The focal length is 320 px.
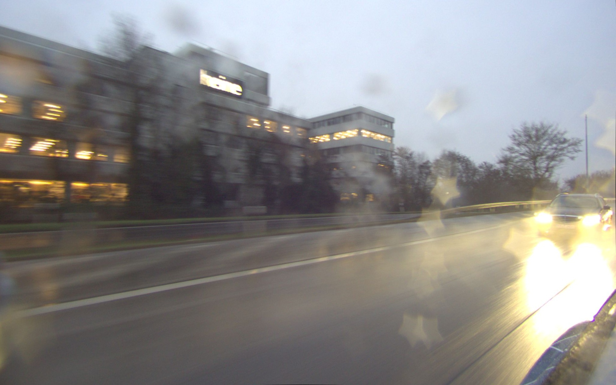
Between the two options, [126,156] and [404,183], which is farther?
[404,183]

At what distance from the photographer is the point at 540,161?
35.6 metres

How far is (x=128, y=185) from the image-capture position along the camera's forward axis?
2187 centimetres

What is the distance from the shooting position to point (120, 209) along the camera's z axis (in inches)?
852

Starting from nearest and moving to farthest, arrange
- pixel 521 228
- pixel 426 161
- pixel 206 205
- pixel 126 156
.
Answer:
pixel 521 228 < pixel 126 156 < pixel 206 205 < pixel 426 161

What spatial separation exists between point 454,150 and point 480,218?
47.2 meters

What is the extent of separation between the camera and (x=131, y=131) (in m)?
24.0

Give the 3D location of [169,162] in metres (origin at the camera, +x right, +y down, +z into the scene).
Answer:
(-10.43, -1.97, 24.78)

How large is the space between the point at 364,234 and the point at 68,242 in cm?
960

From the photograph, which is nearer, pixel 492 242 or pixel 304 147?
pixel 492 242

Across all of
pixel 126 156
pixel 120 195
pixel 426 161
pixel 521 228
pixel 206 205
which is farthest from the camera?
pixel 426 161

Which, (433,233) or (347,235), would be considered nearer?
(347,235)

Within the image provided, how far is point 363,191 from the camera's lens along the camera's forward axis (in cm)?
4929

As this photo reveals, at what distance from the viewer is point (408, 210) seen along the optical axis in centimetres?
4200

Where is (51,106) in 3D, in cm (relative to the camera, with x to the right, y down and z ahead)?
(-1836, -581, 2319)

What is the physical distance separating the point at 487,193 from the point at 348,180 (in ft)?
151

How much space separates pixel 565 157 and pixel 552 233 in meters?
33.4

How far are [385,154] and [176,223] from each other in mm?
44725

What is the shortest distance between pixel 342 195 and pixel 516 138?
69.4 ft

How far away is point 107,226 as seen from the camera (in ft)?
50.7

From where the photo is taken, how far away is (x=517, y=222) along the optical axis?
49.8ft

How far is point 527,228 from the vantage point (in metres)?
12.6

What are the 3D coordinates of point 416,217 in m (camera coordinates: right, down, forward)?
(5.98, 1.47, 16.84)
